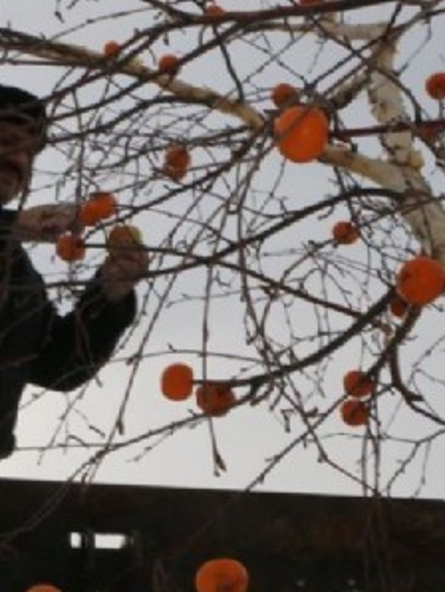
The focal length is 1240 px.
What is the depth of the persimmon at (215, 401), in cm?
194.4
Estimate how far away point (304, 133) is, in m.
1.550
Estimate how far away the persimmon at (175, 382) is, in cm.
215.4
